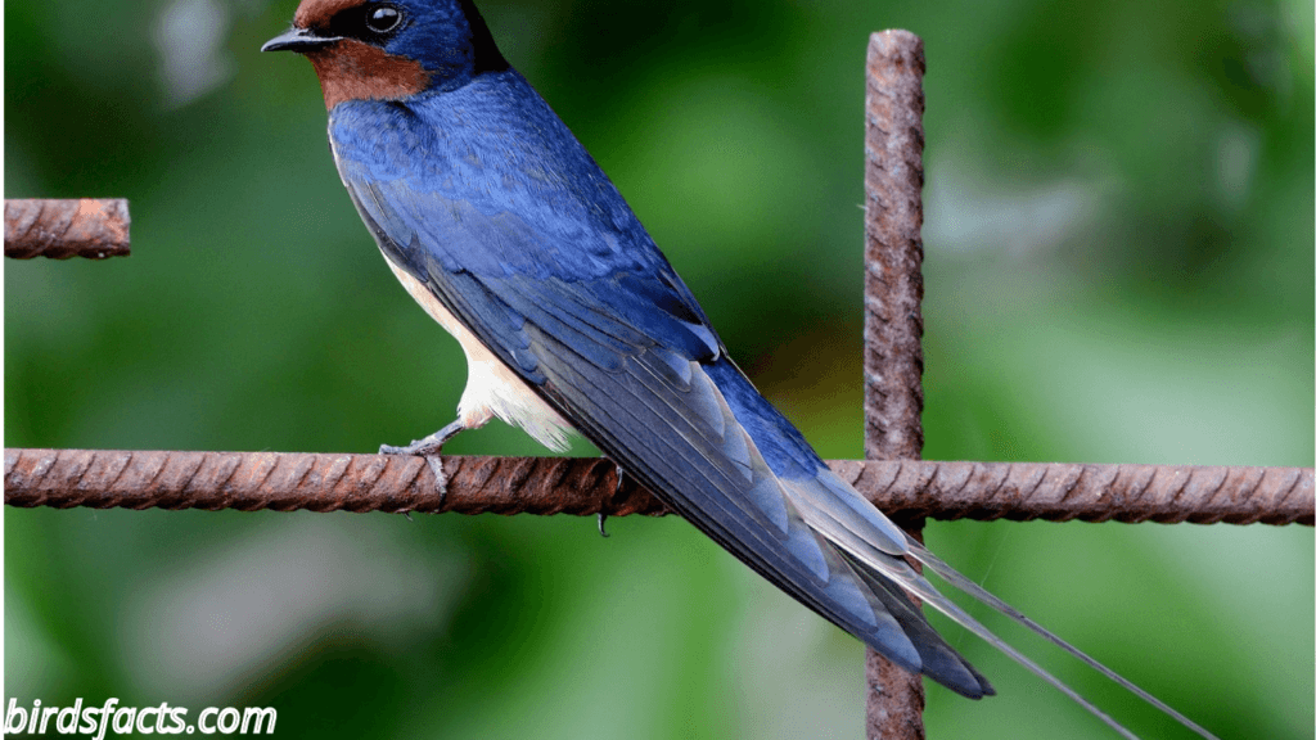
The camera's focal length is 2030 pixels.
For my depth test, please say which of the spot at pixel 792,253 and the ribbed metal rod @ 603,493 is the farther object.
Answer:
spot at pixel 792,253
If I'm looking through this camera, how far away is the spot at pixel 422,19 (centimetres)?
Answer:
41.8
Tell me the distance between the ribbed metal rod @ 603,493 and the spot at pixel 829,298. (in centimetres)
Answer:
9.7
